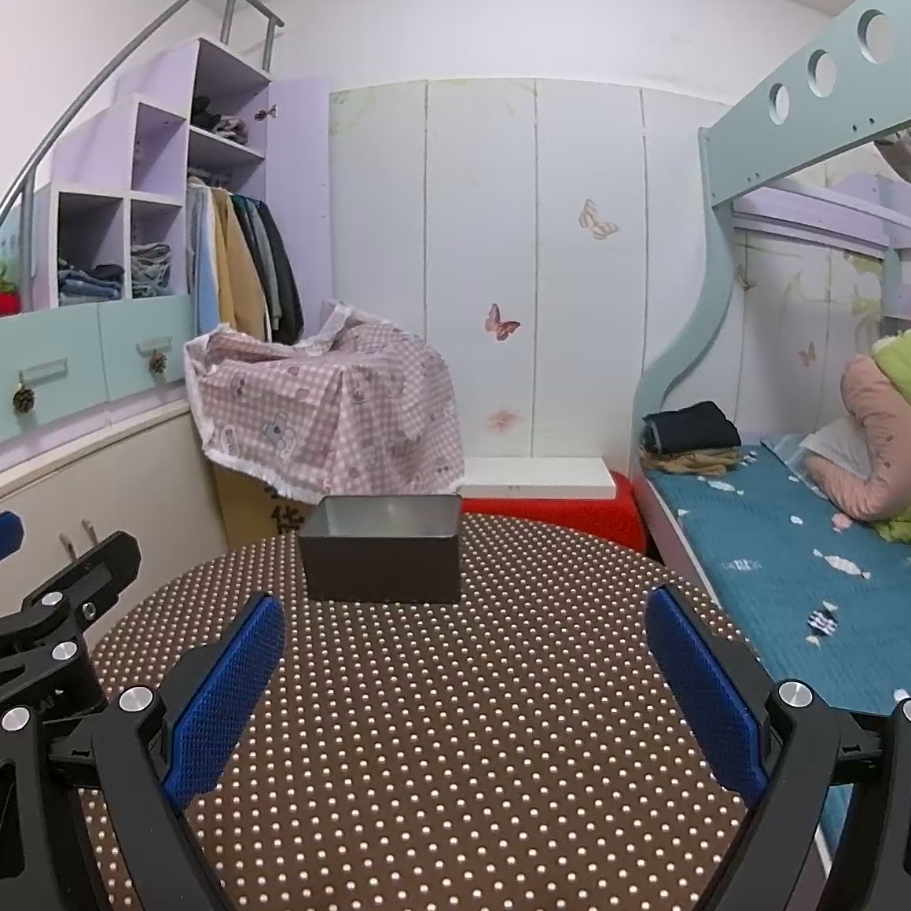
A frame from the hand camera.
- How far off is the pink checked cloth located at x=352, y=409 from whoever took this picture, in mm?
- It's 1077 mm away.
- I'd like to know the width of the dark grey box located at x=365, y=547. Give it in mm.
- Roughly 142 mm.
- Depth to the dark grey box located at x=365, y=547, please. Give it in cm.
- Estimated at 41.1 cm.
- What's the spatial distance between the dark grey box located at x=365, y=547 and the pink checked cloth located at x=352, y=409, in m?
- roughly 0.715 m
